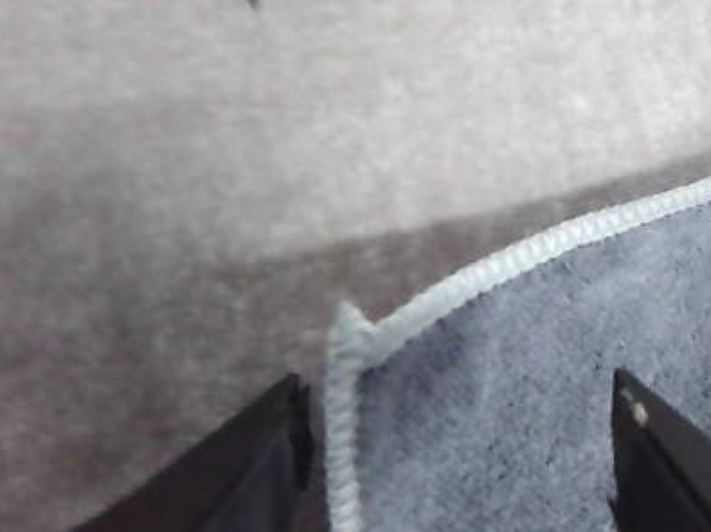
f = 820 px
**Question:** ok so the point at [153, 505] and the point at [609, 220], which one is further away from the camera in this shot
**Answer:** the point at [609, 220]

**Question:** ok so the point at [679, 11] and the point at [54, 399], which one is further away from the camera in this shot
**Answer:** the point at [679, 11]

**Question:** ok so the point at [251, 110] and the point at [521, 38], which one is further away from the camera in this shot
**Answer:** the point at [521, 38]

